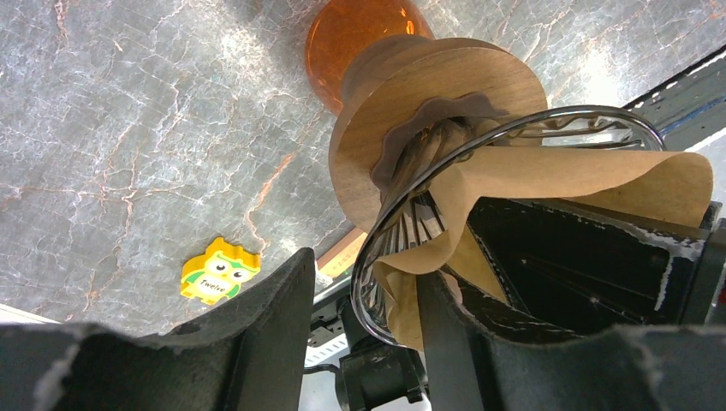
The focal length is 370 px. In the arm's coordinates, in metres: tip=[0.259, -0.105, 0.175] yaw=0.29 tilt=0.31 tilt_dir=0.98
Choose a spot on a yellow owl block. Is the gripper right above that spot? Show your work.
Yellow owl block: pixel (225, 267)
Spot straight below the gripper: (351, 216)
Offset right in the image ≈ -0.097 m
Offset up in the image ≈ -0.151 m
Image right, in the arm's axes = (cos(yaw), sin(yaw)) = (cos(0.29), sin(0.29)) = (0.958, 0.286)
Image up, in the arm's axes = (-sin(yaw), cos(yaw)) = (-0.286, 0.958)
Move = offset right × image right + offset up × image up = -0.097 × (0.958, 0.286) + (-0.151) × (-0.286, 0.958) = (-0.050, -0.172) m
New position = tip + move = (0.259, -0.105) + (-0.050, -0.172) = (0.209, -0.277) m
Distance to move = √((-0.050)² + (-0.172)²) = 0.179 m
Lined up (within 0.02 m)? 0.179 ≥ 0.02, so no
